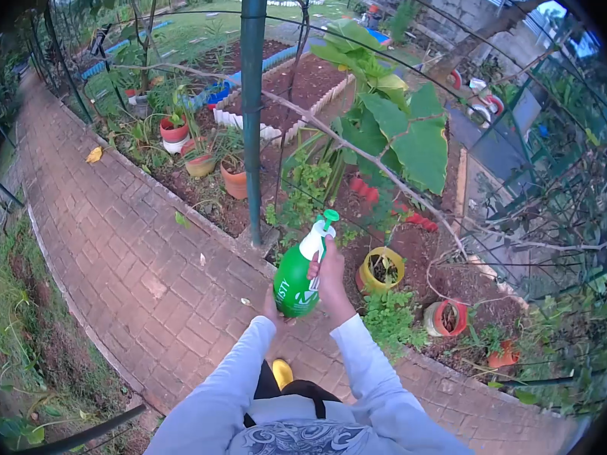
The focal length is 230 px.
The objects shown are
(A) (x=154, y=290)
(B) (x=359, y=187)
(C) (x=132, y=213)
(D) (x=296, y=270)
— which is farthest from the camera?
(B) (x=359, y=187)

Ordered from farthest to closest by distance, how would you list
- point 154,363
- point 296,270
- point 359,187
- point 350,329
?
point 359,187 → point 154,363 → point 296,270 → point 350,329

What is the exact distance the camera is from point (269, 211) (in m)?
0.903

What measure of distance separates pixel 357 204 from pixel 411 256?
0.552m

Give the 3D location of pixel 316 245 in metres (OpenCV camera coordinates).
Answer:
(0.027, 0.037, 0.474)

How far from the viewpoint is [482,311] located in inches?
57.38

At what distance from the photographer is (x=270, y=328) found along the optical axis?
1.529ft

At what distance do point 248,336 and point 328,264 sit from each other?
22.1 centimetres

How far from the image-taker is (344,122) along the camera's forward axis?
2.722 ft

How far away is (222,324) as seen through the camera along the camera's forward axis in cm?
115.5

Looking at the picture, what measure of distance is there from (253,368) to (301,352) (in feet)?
3.109

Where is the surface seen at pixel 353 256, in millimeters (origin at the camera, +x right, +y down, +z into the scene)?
(336, 196, 1548)

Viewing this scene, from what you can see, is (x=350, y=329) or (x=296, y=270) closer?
(x=350, y=329)

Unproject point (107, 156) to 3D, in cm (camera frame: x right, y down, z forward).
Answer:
(-183.5, -69.3, 153.3)

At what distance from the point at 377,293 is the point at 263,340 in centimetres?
78.7

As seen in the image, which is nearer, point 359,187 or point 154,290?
point 154,290

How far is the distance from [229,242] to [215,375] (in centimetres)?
110.1

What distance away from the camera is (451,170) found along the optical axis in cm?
206.6

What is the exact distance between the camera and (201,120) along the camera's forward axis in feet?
6.302

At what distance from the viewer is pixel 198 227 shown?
136.3 centimetres

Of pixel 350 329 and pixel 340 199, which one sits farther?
pixel 340 199

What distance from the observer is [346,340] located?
1.193 feet

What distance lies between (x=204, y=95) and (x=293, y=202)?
1717 mm
